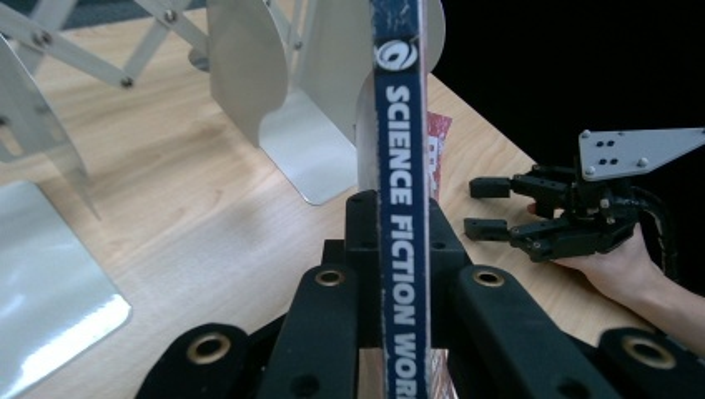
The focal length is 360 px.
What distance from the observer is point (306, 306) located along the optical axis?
0.066m

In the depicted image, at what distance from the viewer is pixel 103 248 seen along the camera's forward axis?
0.251 metres

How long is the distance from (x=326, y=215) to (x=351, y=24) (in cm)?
16.6

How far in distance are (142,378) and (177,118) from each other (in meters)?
0.219

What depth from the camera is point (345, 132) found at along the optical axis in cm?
37.5

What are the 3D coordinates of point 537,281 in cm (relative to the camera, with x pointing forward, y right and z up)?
(34.7, 17.9, -7.9)

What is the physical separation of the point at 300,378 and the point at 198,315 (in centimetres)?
22.5

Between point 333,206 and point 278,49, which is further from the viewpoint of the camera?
point 333,206

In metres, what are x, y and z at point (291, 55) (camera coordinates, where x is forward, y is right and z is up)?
(0.372, -0.063, 0.149)

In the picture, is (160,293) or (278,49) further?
(160,293)

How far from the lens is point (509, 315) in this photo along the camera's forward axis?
0.062m

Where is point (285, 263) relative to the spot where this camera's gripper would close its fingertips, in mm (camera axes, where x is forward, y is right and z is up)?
(170, -63, -42)

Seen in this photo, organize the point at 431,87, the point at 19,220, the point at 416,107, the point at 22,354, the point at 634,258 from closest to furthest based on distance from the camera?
1. the point at 416,107
2. the point at 22,354
3. the point at 19,220
4. the point at 634,258
5. the point at 431,87

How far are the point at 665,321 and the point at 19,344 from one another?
1.620 ft

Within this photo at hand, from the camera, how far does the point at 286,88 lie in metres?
0.237

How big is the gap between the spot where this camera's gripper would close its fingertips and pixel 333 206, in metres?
0.216

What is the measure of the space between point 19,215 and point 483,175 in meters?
0.413

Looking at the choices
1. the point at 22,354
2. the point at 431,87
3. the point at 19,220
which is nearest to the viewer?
the point at 22,354

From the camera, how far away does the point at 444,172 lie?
0.396m

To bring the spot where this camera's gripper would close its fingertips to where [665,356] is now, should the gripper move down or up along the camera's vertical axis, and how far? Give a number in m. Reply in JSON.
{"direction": "down", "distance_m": 0.017}

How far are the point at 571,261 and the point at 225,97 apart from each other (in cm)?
34.3

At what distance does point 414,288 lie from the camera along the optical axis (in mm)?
61

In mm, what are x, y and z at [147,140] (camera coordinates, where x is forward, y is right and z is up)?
(310, -177, 52)

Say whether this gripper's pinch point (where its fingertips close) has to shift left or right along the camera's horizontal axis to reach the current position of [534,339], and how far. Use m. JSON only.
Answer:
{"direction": "right", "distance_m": 0.019}

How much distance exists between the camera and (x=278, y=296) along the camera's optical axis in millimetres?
268

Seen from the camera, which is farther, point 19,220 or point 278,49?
point 19,220

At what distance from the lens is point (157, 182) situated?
0.954 feet
